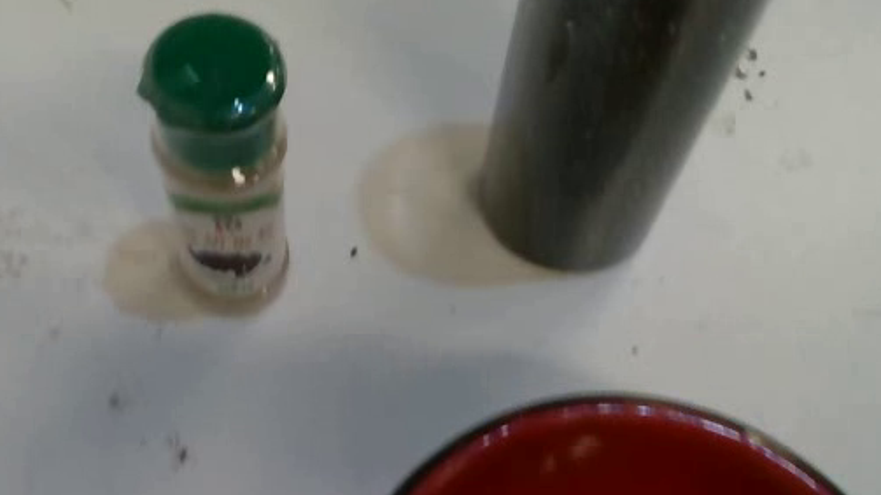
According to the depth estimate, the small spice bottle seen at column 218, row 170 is 29.2 cm from the camera.
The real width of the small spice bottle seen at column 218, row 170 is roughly 3.6 cm.
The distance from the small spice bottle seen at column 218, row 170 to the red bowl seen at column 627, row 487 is 14.7 cm.
